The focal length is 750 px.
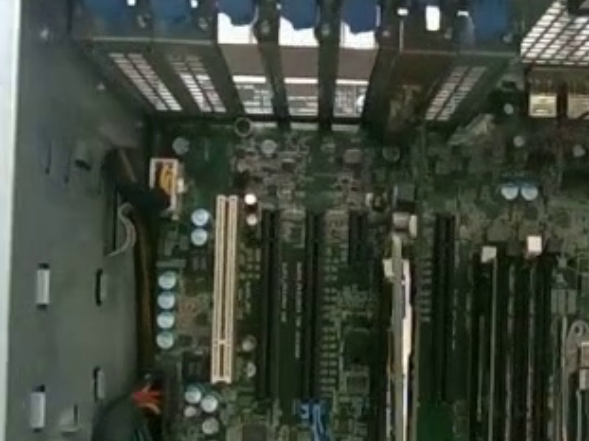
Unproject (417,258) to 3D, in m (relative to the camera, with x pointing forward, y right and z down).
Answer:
(0.354, 0.059, 0.018)

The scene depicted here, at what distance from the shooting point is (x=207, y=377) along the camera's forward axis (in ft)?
1.15

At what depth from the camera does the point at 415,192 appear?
1.177 ft

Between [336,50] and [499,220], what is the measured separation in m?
0.14

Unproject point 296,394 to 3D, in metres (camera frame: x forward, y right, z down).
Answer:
(0.351, 0.001, 0.082)

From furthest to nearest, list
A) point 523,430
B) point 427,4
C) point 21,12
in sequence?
point 523,430
point 427,4
point 21,12

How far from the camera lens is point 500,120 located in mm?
360

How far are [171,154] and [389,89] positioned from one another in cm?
11.8

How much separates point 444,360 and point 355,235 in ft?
0.24

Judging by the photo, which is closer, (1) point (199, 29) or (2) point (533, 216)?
(1) point (199, 29)

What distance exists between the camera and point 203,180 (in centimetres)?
36.3

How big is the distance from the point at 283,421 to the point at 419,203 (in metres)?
0.12

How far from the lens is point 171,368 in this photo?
34.4cm

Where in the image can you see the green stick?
[396, 387]

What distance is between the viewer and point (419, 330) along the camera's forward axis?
35.1 cm

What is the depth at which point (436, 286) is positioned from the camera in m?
0.35

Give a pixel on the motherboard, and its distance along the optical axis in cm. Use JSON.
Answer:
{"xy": [315, 440], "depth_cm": 33.6}

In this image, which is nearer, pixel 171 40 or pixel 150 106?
pixel 171 40

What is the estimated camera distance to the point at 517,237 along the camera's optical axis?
353mm
